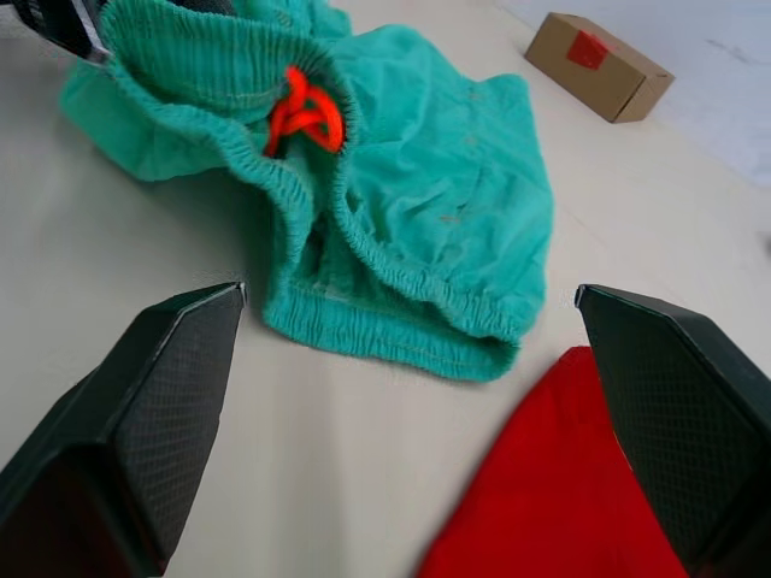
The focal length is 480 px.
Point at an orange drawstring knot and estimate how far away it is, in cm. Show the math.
Position in the image: (307, 114)
Edges: (272, 110), (344, 119)
Apparent size = √((344 − 272)² + (119 − 110)²) = 73 px
Physical size ≈ 2.4 cm
Distance = focal length × physical size ÷ apparent size = 480 × 2.4 ÷ 73 = 15.8 cm
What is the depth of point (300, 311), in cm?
18.4
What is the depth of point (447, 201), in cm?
24.6
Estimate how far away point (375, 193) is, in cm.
22.4
